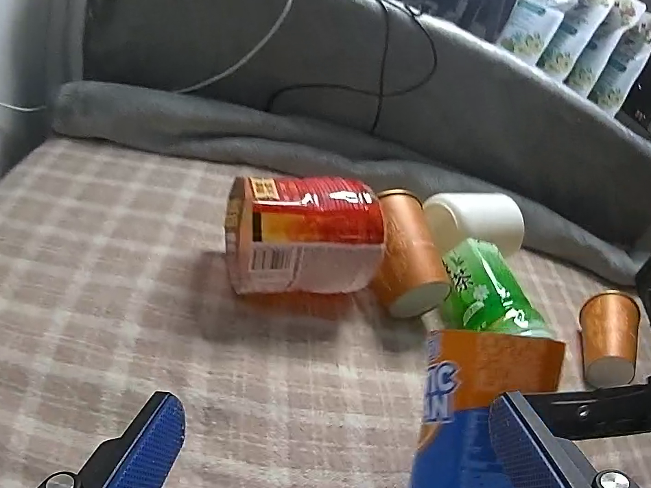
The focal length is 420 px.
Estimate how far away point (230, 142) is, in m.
0.40
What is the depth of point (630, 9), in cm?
46.0
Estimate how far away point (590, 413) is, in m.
0.13
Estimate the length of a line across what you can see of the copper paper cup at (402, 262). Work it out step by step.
True size ≈ 10.1 cm
Endpoints: (379, 194), (421, 315)
Size in the image = √((421 - 379)² + (315 - 194)²) = 128 px
